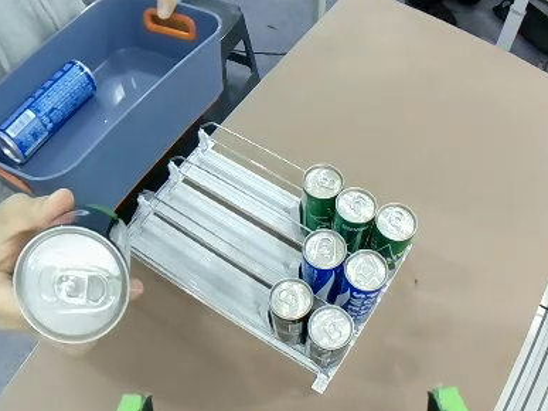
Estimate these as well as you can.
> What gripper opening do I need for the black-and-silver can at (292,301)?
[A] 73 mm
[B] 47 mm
B
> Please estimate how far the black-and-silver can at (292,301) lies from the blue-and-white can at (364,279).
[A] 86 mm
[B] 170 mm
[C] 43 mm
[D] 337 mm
A
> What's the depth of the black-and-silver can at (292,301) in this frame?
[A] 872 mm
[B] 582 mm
B
